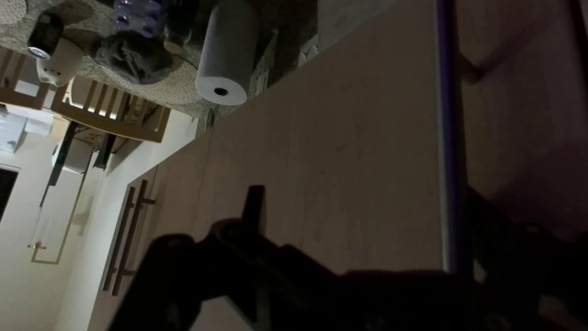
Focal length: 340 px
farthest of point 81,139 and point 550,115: point 81,139
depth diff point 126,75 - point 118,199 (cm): -164
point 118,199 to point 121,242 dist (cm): 241
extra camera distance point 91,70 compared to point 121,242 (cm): 59
